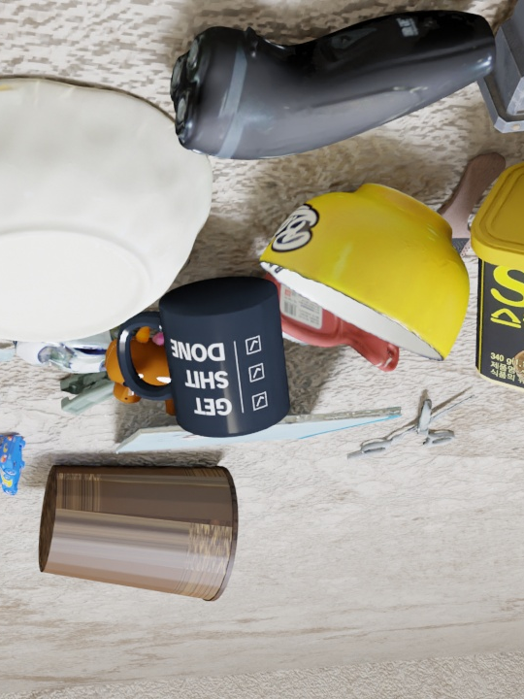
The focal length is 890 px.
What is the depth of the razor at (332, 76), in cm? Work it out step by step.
Opposite edges: (170, 97), (491, 70)
True size parallel to the image plane ≈ 13.9 cm
Size in pixels = √((491 − 170)² + (97 − 70)²) = 322 px
Distance from the camera = focal length × true size / size in pixels = 890 × 13.9 / 322 = 38.4 cm
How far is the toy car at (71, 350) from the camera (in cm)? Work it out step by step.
Opposite edges: (13, 350), (117, 335)
True size parallel to the image plane ≈ 7.2 cm
Size in pixels = √((117 − 13)² + (350 − 335)²) = 105 px
Distance from the camera = focal length × true size / size in pixels = 890 × 7.2 / 105 = 61.0 cm
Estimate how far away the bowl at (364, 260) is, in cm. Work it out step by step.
Opposite edges: (282, 222), (464, 321)
True size parallel to the image plane ≈ 11.5 cm
Size in pixels = √((464 − 282)² + (321 − 222)²) = 207 px
Distance from the camera = focal length × true size / size in pixels = 890 × 11.5 / 207 = 49.4 cm
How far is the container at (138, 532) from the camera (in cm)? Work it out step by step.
Opposite edges: (40, 532), (237, 532)
True size parallel to the image plane ≈ 19.0 cm
Size in pixels = 237 − 40 = 197 px
Distance from the camera = focal length × true size / size in pixels = 890 × 19.0 / 197 = 85.8 cm
